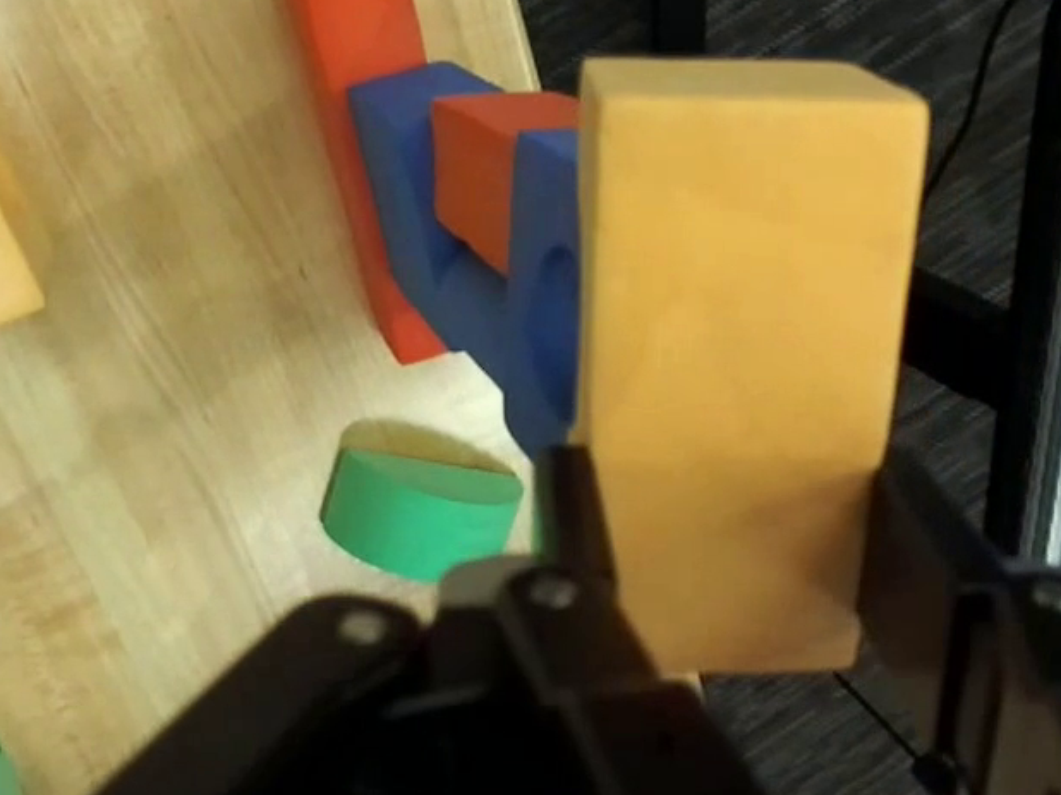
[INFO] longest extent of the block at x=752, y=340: 8.5 cm
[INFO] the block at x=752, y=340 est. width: 4.2 cm
